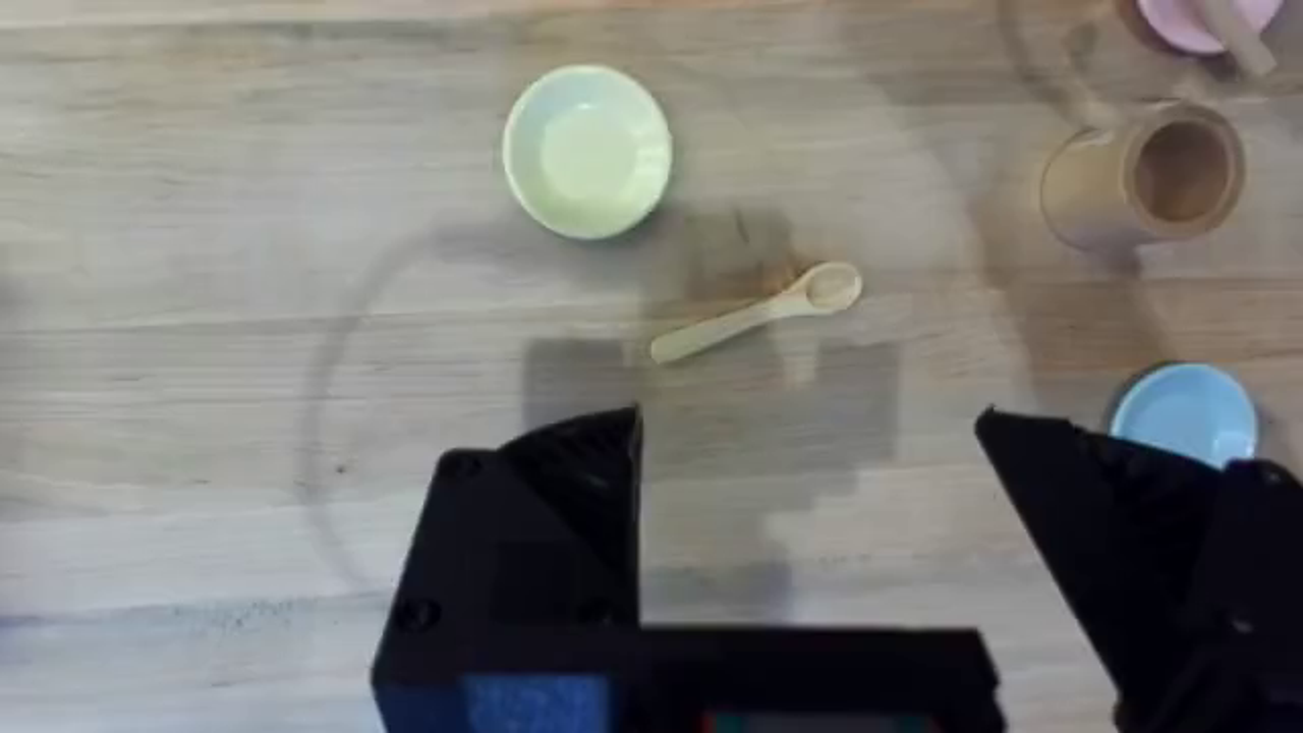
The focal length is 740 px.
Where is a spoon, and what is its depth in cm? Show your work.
Location: (825, 292)
Endpoints: (650, 348), (862, 277)
Size in pixels = sqrt((862 - 650)**2 + (348 - 277)**2) = 224 px
Physical size ~ 11.3 cm
Depth = focal length * physical size / size in pixels = 740 * 11.3 / 224 = 37.3 cm
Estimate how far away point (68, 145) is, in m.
0.35
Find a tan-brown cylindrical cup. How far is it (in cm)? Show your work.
Location: (1177, 165)
Endpoints: (1134, 118), (1151, 241)
Size in pixels = sqrt((1151 - 1134)**2 + (241 - 118)**2) = 124 px
Physical size ~ 5.4 cm
Depth = focal length * physical size / size in pixels = 740 * 5.4 / 124 = 32.2 cm
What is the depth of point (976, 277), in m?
0.38
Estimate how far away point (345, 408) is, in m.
0.37
